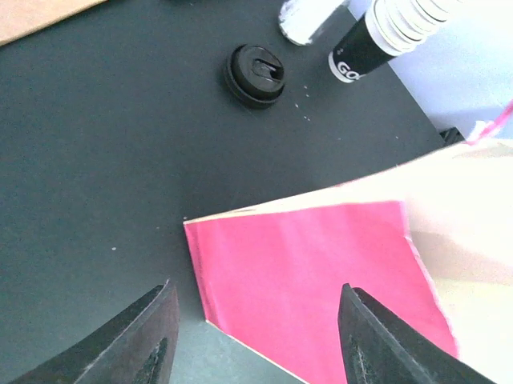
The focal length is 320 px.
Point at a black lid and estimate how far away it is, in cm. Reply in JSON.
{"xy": [255, 74], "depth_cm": 40.3}
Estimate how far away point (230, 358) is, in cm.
33.8
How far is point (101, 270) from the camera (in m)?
0.300
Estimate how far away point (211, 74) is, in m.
0.407
